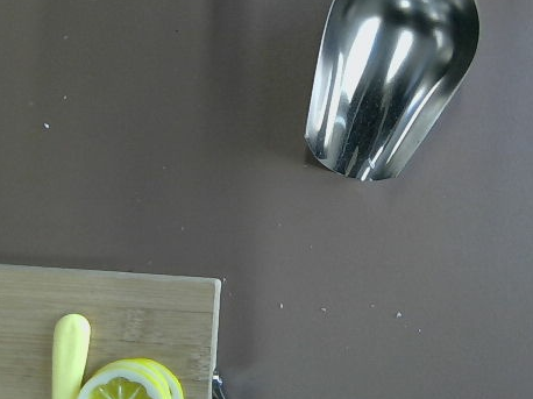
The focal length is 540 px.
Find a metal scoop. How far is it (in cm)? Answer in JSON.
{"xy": [393, 77], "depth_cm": 35.3}
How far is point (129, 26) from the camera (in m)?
0.380
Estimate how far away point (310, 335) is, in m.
0.371
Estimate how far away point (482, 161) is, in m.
0.377
